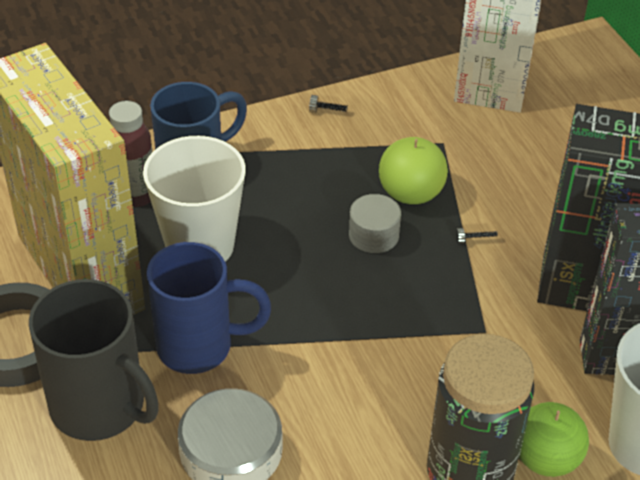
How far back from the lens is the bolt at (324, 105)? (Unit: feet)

Close to 4.4 feet.

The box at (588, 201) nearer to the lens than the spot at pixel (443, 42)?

yes

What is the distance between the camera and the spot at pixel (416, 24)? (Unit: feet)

9.4 feet or so.

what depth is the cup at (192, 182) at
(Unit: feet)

The cup at (192, 182) sits about 3.9 feet away.

